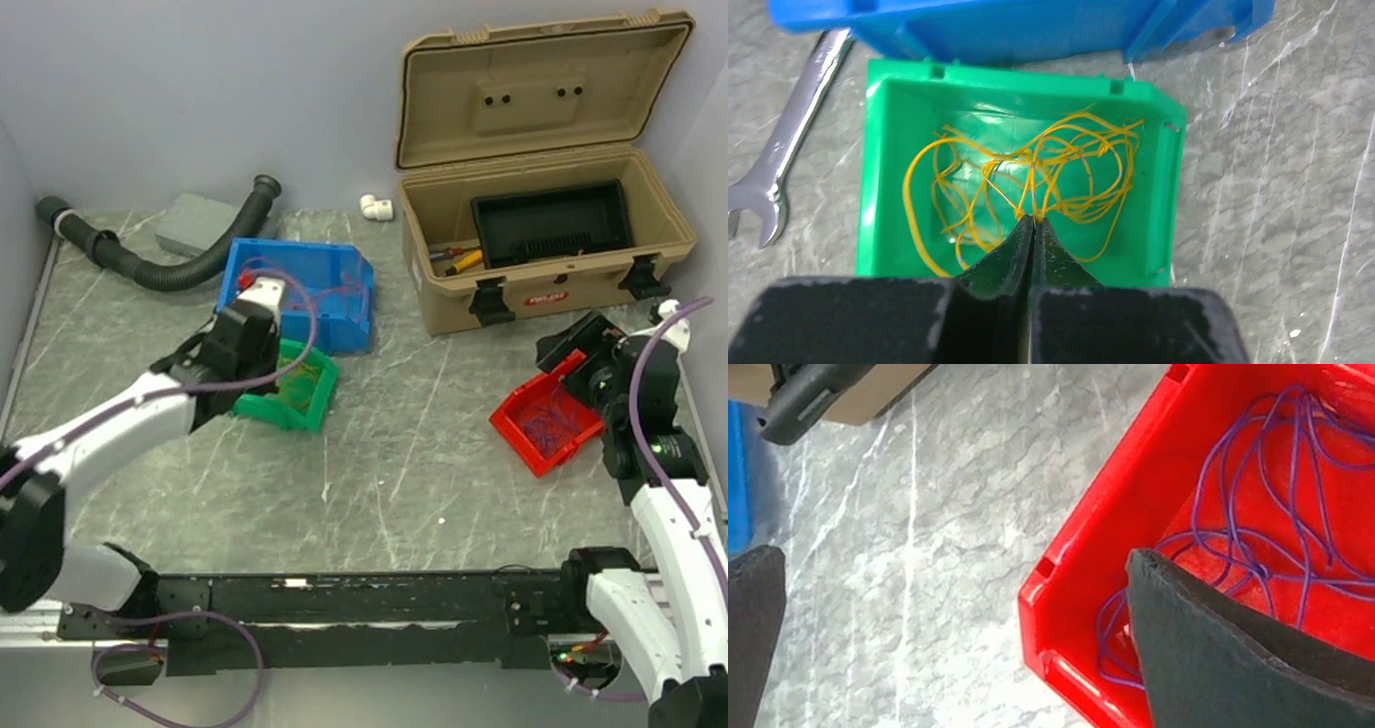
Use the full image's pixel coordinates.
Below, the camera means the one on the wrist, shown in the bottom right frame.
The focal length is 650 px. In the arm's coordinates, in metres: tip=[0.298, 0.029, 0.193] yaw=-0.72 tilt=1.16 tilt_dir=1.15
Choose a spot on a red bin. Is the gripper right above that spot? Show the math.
Red bin: pixel (1086, 636)
Where the gripper would land: (1187, 585)
Gap right in the picture ≈ -0.041 m
Gap up in the picture ≈ -0.024 m
Picture right, in the arm's axes = (cos(yaw), sin(yaw)) = (cos(-0.72), sin(-0.72)) = (0.752, -0.659)
Picture up, in the arm's axes = (-sin(yaw), cos(yaw)) = (0.659, 0.752)
Move = gap right · picture right + gap up · picture up = -0.041 · (0.752, -0.659) + (-0.024) · (0.659, 0.752) = (-0.047, 0.009) m
Target = tip + move = (0.298, 0.029) + (-0.047, 0.009) = (0.251, 0.038) m
Length of the move = √((-0.047)² + 0.009²) = 0.048 m
Lined up (within 0.02 m)? 0.048 ≥ 0.02, so no
